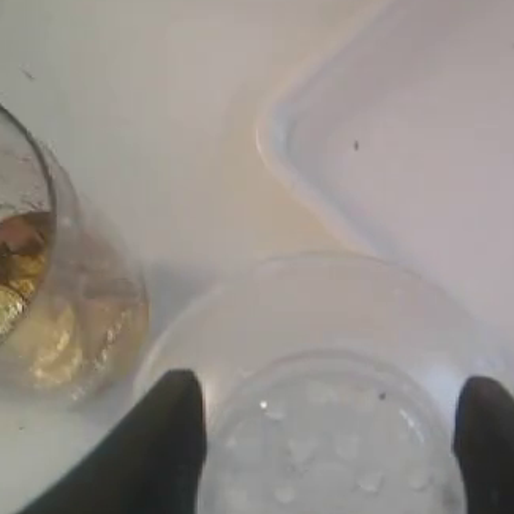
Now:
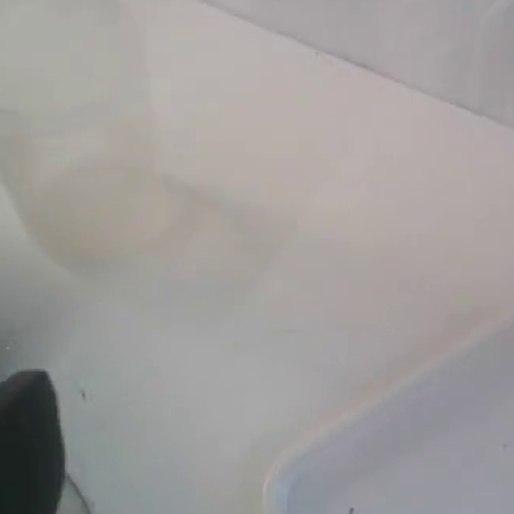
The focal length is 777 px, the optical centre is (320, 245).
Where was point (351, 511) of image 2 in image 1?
[356, 143]
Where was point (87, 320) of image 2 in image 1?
out of view
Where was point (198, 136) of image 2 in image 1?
out of view
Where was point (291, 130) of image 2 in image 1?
out of view
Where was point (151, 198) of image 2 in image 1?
out of view
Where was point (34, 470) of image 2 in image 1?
on the gripper
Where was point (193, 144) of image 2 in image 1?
out of view
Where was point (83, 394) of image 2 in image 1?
on the gripper
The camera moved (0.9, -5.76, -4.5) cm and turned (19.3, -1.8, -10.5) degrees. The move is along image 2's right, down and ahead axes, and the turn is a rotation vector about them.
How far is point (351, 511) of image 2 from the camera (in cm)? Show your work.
Same point in image 1: (356, 143)
Lens distortion: small
With the camera's turn undone = (356, 143) rotated by (-19.3, 1.8, 10.5) degrees = (375, 417)
Shift in y = 417 − 511 = -94 px
Pixels from centre = 417 − 245 = 172 px
Depth = (focal length × move down − pixels from centre × move ahead) / shift = (777 × (-5.76) − 172 × (-4.5)) / (-94) = (-4475.52 − (-774)) / (-94) = -3701.52 / (-94) = 39.4 cm
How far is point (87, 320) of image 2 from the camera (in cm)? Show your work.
Same point in image 1: out of view, so can't triangulate
Depth by eye ≈ 45.7 cm
